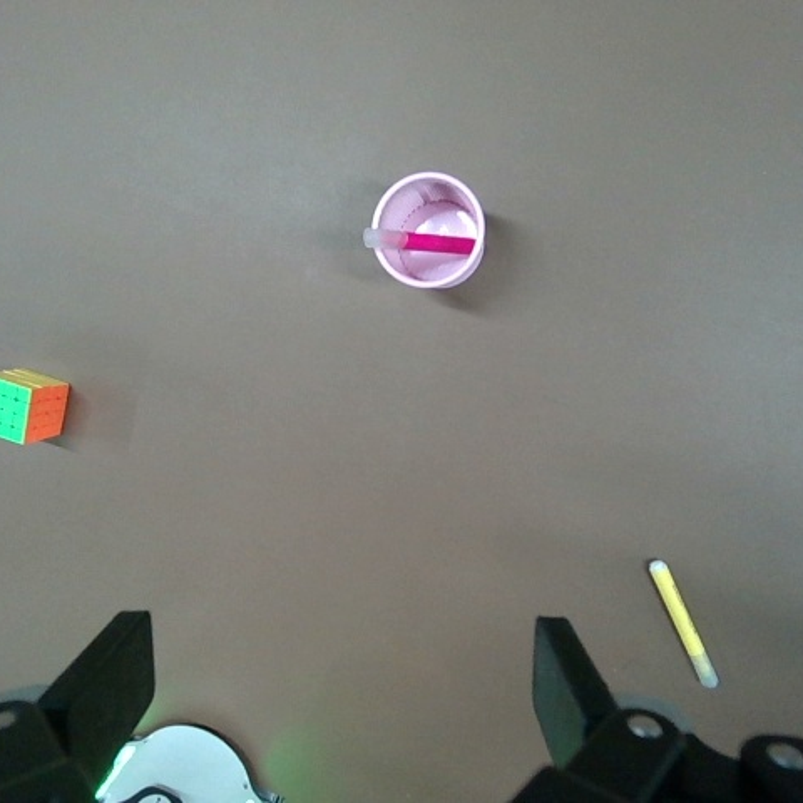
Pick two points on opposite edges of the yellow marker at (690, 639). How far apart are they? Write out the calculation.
Physical size ≈ 13.5 cm
Opposite edges: (655, 561), (711, 686)
Apparent size = √((711 - 655)² + (686 - 561)²) = 137 px
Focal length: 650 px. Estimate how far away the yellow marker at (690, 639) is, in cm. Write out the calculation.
Depth = focal length × physical size / apparent size = 650 × 13.5 / 137 = 64.1 cm
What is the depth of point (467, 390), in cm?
62.7
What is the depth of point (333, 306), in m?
0.64
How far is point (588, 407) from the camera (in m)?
0.61
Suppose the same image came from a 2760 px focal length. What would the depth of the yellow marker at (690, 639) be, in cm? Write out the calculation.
Depth = focal length × physical size / apparent size = 2760 × 13.5 / 137 = 272.0 cm
